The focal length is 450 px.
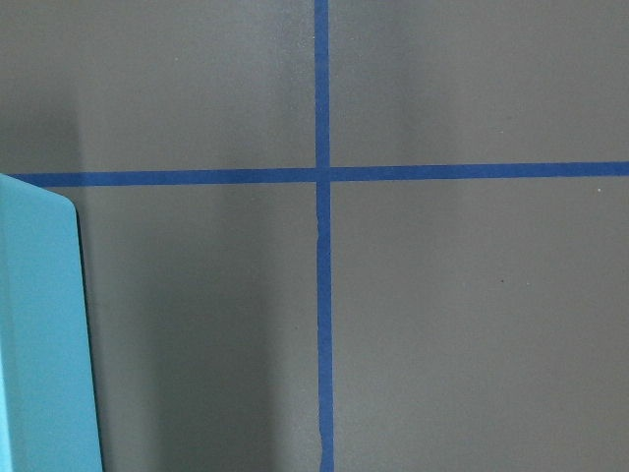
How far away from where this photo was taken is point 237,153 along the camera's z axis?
323mm

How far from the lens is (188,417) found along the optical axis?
0.324m

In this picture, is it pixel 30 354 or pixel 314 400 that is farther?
pixel 314 400

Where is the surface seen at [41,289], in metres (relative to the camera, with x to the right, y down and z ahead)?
(-0.160, 0.032, 0.265)

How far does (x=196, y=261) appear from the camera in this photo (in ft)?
1.062

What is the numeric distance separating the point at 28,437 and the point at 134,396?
0.309ft

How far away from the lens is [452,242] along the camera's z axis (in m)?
0.322

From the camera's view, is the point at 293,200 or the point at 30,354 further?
the point at 293,200

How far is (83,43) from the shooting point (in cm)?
32.5

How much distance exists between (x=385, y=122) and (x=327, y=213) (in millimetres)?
77

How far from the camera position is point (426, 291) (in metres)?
0.322

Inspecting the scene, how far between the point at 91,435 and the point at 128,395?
0.032 meters

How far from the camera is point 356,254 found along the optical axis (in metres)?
0.322

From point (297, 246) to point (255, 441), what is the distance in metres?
0.142

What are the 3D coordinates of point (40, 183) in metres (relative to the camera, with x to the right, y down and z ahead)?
(-0.196, -0.037, 0.325)

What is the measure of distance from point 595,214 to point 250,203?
245 millimetres

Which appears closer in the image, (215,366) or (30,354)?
(30,354)

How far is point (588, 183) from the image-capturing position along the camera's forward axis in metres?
0.320

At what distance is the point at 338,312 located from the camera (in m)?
0.323

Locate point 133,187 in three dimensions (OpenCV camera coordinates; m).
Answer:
(-0.130, -0.034, 0.324)

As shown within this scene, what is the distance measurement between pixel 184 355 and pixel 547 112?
1.019 ft
